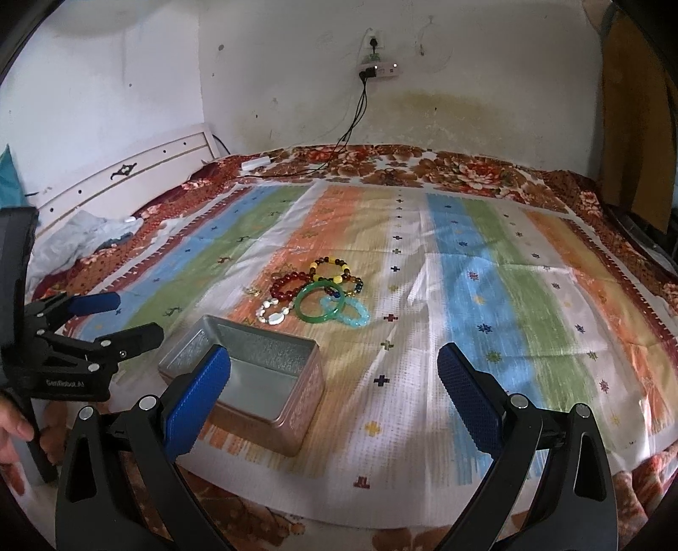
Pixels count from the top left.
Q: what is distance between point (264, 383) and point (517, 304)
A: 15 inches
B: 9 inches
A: A
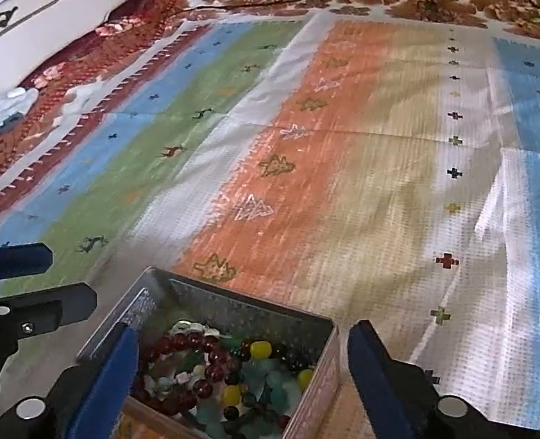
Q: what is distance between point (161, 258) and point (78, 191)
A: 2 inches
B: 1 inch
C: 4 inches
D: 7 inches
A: D
